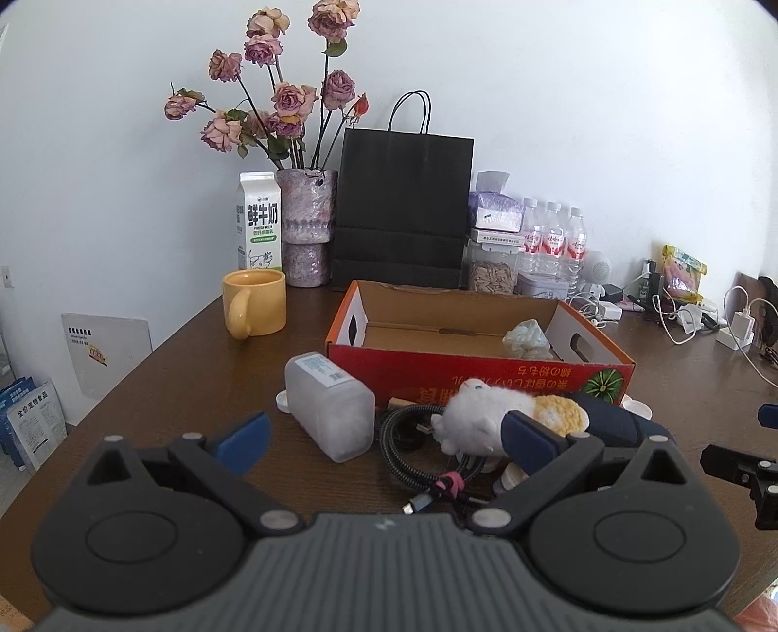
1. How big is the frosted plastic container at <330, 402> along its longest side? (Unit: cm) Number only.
10.2
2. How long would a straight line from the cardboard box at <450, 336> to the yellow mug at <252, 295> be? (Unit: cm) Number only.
29.6
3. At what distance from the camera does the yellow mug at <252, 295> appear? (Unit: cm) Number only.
47.2
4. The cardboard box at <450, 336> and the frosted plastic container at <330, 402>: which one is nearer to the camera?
frosted plastic container
